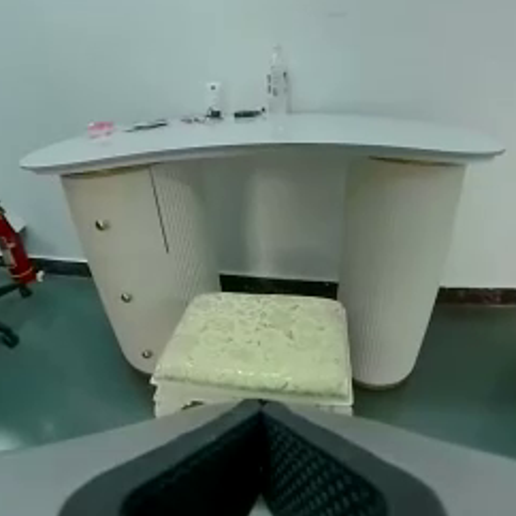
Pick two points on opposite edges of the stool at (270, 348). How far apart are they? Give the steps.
Physical size ≈ 33.8 cm
Edge pixels: (162, 350), (348, 348)
Size in the image = √((348 - 162)² + (350 - 348)²) = 186 px
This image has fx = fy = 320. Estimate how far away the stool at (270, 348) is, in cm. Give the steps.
Depth = focal length · physical size / size in the image = 320 · 33.8 / 186 = 58.2 cm
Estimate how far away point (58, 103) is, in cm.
109.6
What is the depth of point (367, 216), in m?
0.709
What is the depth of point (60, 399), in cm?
91.6
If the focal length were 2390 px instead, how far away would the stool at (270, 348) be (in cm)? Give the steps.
Depth = focal length · physical size / size in the image = 2390 · 33.8 / 186 = 434.3 cm
